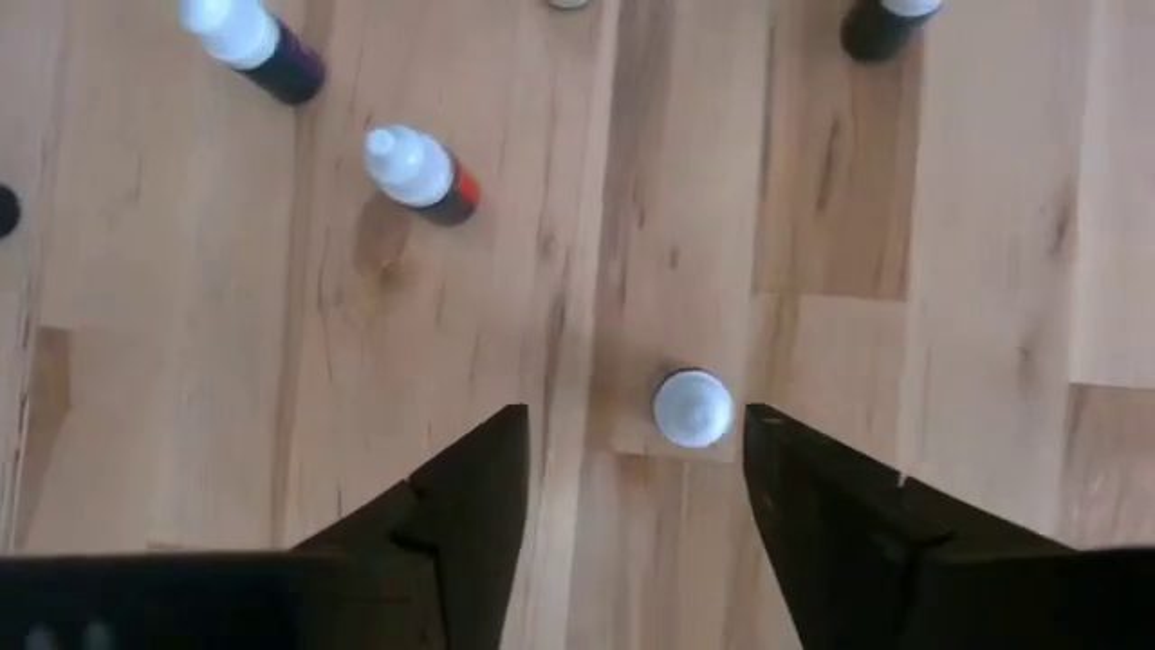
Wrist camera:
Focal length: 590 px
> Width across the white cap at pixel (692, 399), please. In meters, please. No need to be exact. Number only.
0.02
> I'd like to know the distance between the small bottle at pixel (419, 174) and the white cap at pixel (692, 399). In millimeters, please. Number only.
82
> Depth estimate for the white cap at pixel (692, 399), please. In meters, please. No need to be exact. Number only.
0.13
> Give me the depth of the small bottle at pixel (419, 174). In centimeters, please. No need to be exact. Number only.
14
